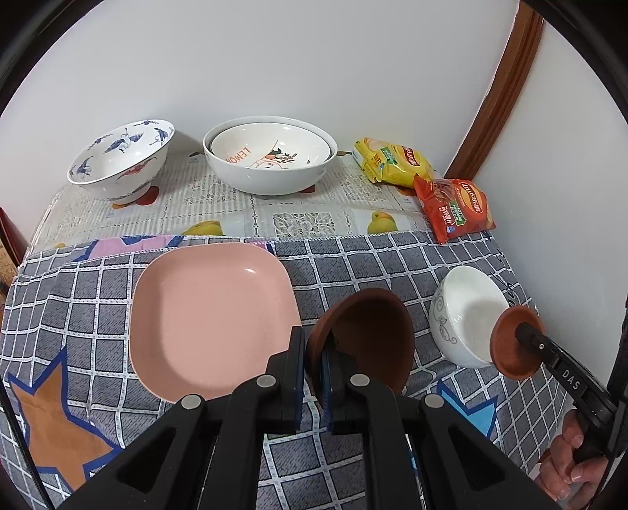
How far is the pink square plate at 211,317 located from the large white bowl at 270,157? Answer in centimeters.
28.7 centimeters

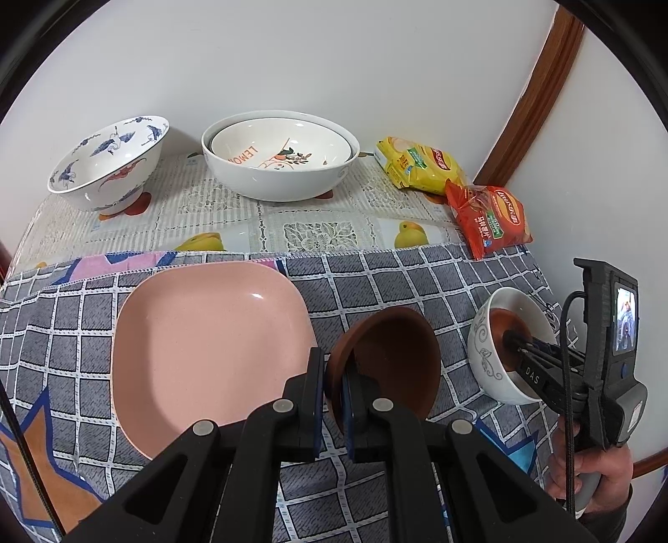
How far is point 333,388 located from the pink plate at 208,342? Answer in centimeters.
12.0 centimeters

